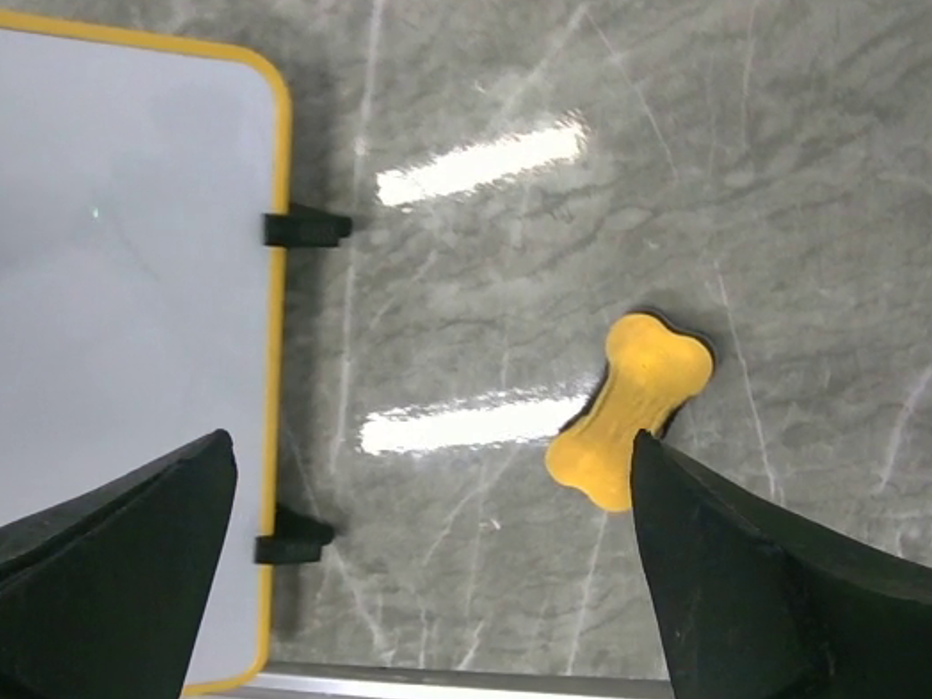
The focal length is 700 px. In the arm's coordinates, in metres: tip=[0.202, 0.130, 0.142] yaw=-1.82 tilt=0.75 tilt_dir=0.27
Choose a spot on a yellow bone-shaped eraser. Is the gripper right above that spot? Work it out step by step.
Yellow bone-shaped eraser: at (658, 363)
Going straight down, the gripper lands at: (591, 338)
Error right in the image ≈ 0.029 m
Error up in the image ≈ -0.003 m
Image right, in the arm's axes = (cos(yaw), sin(yaw)) = (cos(-1.82), sin(-1.82)) = (-0.247, -0.969)
Image up, in the arm's axes = (-sin(yaw), cos(yaw)) = (0.969, -0.247)
Move = error right * image right + error up * image up = 0.029 * (-0.247, -0.969) + (-0.003) * (0.969, -0.247) = (-0.010, -0.027) m
New position = tip + move = (0.202, 0.130) + (-0.010, -0.027) = (0.192, 0.103) m
Distance to move = sqrt((-0.010)^2 + (-0.027)^2) = 0.029 m
Lined up (within 0.02 m)? 0.029 >= 0.02, so no
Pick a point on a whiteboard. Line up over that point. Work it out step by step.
Whiteboard: at (77, 278)
Going straight down, the gripper lands at: (591, 338)
Error right in the image ≈ -0.180 m
Error up in the image ≈ 0.023 m
Image right, in the arm's axes = (cos(yaw), sin(yaw)) = (cos(-1.82), sin(-1.82)) = (-0.247, -0.969)
Image up, in the arm's axes = (-sin(yaw), cos(yaw)) = (0.969, -0.247)
Move = error right * image right + error up * image up = -0.180 * (-0.247, -0.969) + 0.023 * (0.969, -0.247) = (0.067, 0.169) m
New position = tip + move = (0.202, 0.130) + (0.067, 0.169) = (0.269, 0.299) m
Distance to move = sqrt(0.067^2 + 0.169^2) = 0.182 m
Already lined up (within 0.02 m)? 0.182 >= 0.02, so no
